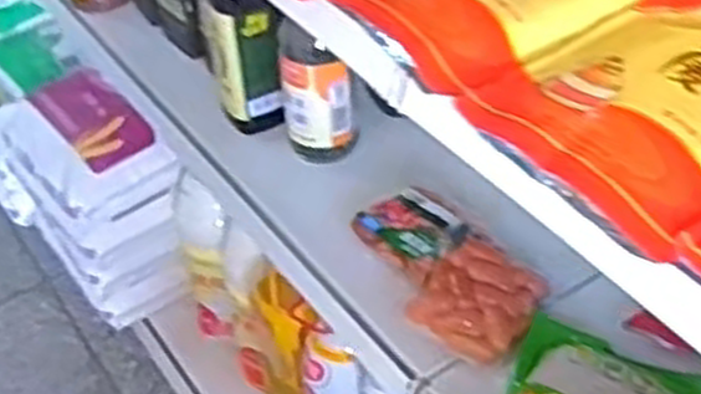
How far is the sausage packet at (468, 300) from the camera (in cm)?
77.7
